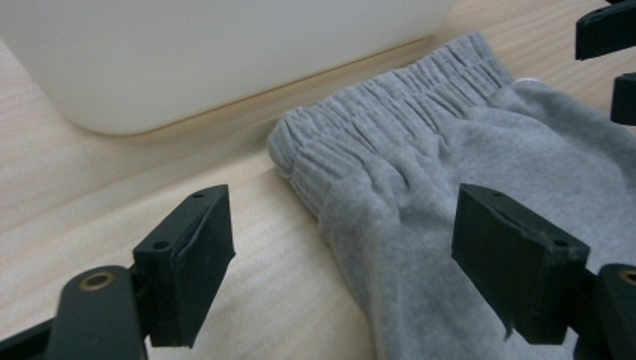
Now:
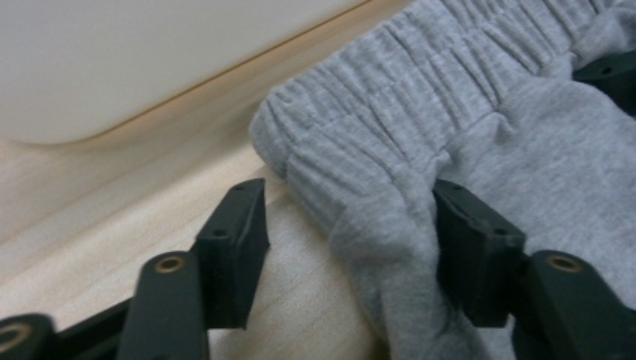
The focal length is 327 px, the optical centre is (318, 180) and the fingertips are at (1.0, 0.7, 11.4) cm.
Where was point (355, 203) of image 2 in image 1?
[337, 182]
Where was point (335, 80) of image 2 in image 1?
[329, 109]
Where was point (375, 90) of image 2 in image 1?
[356, 114]
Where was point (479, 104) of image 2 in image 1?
[426, 129]
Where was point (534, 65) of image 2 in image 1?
[459, 113]
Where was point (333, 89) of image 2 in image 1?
[328, 114]
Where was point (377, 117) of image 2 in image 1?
[357, 129]
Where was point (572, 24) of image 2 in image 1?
[485, 92]
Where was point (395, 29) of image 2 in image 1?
[368, 86]
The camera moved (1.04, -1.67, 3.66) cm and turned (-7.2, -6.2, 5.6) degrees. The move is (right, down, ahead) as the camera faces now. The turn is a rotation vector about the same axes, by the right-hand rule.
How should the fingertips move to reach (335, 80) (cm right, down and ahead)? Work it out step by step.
Same point in image 1: (329, 109)
Lens distortion: small
Corrected for the turn = (329, 109) rotated by (7.2, 6.2, -5.6) degrees = (356, 61)
Disparity in x = 356 - 335 = 21 px
Pixels from centre = 356 - 318 = 38 px
Depth = (focal length · move right - pixels from centre · move ahead) / disparity = (327 · 1.04 - 38 · 3.66) / 21 = (340.08 - 139.08) / 21 = 201 / 21 = 9.6 cm
Right of the camera = (x - centre x) · depth / focal length = (335 - 318) · 9.6 / 327 = 0.5 cm
Down from the camera = (y - centre y) · depth / focal length = (80 - 180) · 9.6 / 327 = -2.9 cm
From the fingertips = (right, down, depth) - fingertips = (0.5, -2.9, 9.6) - (1.0, 0.7, 11.4) = (-0.5, -3.6, -1.8) cm
Between the fingers? no
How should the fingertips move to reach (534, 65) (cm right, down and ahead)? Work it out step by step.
Same point in image 1: (459, 113)
Lens distortion: small, but the point shifts too little to triangulate reliably
Depth ≈ 10.9 cm
Right of the camera = (x - centre x) · depth / focal length = (534 - 318) · 10.9 / 327 = 7.2 cm
Down from the camera = (y - centre y) · depth / focal length = (65 - 180) · 10.9 / 327 = -3.8 cm
From the fingertips = (right, down, depth) - fingertips = (7.2, -3.8, 10.9) - (1.0, 0.7, 11.4) = (6.2, -4.5, -0.5) cm
Between the fingers? no
